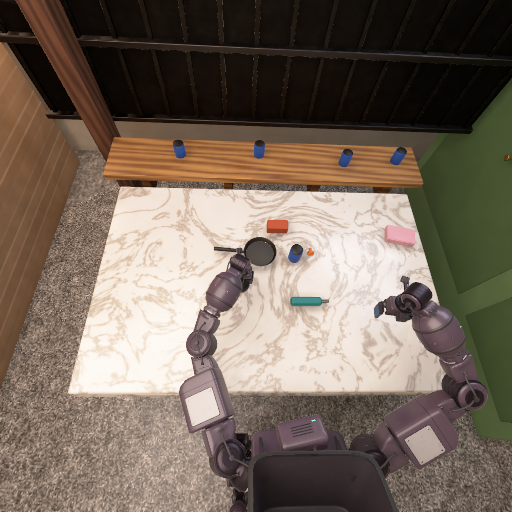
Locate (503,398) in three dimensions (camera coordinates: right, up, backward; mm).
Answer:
(1464, -843, -1727)

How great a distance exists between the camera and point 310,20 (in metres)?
1.44

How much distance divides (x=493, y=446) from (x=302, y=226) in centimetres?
192.2

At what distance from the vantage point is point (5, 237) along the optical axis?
1938 mm

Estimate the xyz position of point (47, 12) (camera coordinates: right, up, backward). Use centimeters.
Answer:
(-90.4, 105.6, -126.6)

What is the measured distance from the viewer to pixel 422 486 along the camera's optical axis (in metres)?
1.79

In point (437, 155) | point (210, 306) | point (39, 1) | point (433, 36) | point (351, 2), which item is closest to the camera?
point (210, 306)

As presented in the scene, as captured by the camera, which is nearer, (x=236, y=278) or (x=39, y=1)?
(x=236, y=278)

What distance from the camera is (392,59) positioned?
1.57 meters

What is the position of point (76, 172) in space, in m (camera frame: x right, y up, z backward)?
(-1.689, 0.786, -2.747)

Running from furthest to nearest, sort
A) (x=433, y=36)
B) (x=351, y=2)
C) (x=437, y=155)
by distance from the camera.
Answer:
(x=437, y=155), (x=433, y=36), (x=351, y=2)

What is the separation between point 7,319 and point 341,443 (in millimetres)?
2206

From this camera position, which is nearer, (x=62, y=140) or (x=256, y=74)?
(x=256, y=74)

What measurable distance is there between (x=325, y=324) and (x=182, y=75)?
1598mm

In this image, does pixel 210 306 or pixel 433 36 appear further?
pixel 433 36

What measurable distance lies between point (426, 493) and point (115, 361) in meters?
1.99

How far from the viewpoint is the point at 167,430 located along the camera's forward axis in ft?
6.11

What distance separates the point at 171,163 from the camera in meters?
1.83

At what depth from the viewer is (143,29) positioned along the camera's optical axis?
147.3cm

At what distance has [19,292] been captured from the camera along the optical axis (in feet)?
6.78

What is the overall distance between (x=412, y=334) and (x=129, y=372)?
1.36m

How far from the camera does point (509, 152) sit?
5.622 feet

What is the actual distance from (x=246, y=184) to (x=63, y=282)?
1.74 metres
